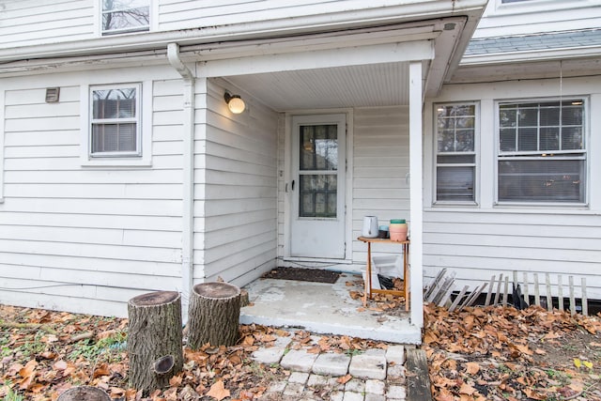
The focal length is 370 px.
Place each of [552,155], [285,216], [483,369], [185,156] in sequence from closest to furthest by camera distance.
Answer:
[483,369], [185,156], [552,155], [285,216]

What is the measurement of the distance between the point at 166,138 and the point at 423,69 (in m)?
2.62

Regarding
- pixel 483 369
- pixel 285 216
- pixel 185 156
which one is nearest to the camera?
pixel 483 369

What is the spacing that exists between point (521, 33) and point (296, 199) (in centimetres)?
366

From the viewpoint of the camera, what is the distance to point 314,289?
4324 mm

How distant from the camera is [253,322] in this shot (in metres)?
3.49

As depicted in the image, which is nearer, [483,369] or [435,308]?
[483,369]

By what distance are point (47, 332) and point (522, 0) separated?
669cm

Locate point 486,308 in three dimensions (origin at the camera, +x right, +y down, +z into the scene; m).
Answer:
(2.10, 1.22, 4.14)

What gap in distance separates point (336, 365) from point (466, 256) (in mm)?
2688

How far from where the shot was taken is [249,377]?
103 inches

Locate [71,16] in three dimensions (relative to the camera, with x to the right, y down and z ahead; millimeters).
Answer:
(-2739, -2205, 4406)

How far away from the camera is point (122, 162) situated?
12.9 ft

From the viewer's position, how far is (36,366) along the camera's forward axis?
2891mm

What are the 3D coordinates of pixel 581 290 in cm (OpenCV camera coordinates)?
(319, 102, 417)

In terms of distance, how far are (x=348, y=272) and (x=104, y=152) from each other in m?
3.39

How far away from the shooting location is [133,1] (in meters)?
4.24

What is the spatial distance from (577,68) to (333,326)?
12.9ft

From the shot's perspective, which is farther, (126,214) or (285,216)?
(285,216)

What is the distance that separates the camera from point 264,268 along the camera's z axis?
198 inches

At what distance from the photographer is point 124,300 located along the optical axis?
397 centimetres

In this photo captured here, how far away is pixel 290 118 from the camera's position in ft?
17.8
